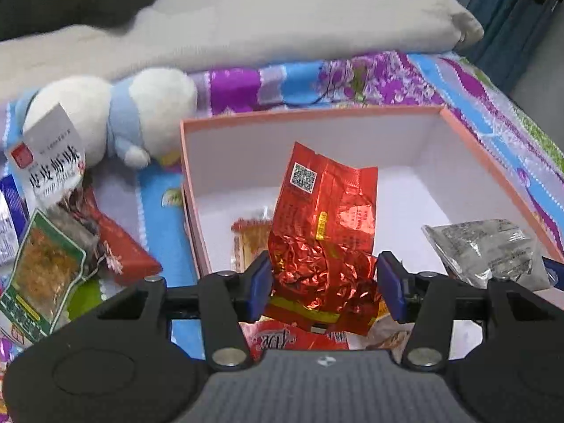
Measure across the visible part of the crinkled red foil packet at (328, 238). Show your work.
Real size ≈ 4.9 cm
Endpoints: (269, 235), (373, 241)
Size in the image = √((373 - 269)² + (241 - 235)²) = 104 px
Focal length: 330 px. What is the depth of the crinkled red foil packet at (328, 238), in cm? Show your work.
Distance = focal length · real size / size in the image = 330 · 4.9 / 104 = 15.5 cm
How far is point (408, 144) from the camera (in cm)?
44.9
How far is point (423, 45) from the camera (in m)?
0.793
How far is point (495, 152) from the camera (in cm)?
60.4
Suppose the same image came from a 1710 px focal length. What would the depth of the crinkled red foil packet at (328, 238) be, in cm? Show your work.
Distance = focal length · real size / size in the image = 1710 · 4.9 / 104 = 80.6 cm
